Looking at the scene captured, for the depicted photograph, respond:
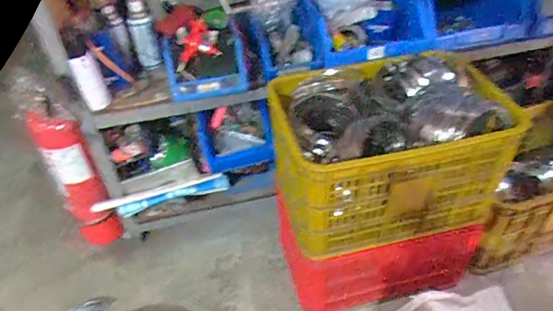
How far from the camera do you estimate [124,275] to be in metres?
1.506

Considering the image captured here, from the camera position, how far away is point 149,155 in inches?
51.99

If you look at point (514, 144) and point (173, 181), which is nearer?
point (514, 144)

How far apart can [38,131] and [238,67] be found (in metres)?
0.610

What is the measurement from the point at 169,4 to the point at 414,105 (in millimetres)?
752

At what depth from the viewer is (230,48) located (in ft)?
3.705

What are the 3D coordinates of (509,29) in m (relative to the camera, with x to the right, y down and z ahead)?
(0.671, -0.363, 1.202)

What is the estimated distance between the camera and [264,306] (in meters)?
1.422

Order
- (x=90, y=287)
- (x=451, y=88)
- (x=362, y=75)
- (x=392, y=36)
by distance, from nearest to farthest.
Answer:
(x=451, y=88)
(x=362, y=75)
(x=392, y=36)
(x=90, y=287)

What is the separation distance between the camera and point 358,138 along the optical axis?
3.538 feet

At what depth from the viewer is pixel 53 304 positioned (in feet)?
4.828

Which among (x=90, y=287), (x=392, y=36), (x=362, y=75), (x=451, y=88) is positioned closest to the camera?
(x=451, y=88)

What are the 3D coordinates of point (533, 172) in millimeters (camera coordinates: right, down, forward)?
(840, 54, 1368)

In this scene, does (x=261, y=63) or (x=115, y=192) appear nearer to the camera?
(x=261, y=63)

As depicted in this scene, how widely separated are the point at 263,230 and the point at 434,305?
2.058 ft

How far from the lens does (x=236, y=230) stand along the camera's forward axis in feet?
4.814

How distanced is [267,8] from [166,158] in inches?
22.35

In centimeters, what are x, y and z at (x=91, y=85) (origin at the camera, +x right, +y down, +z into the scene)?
(-48.6, -18.3, 109.5)

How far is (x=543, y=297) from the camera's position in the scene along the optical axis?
1.304 metres

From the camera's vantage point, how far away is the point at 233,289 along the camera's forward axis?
56.31 inches

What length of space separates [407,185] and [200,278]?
823mm

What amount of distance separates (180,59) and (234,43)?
0.509 feet

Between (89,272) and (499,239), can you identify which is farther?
(89,272)
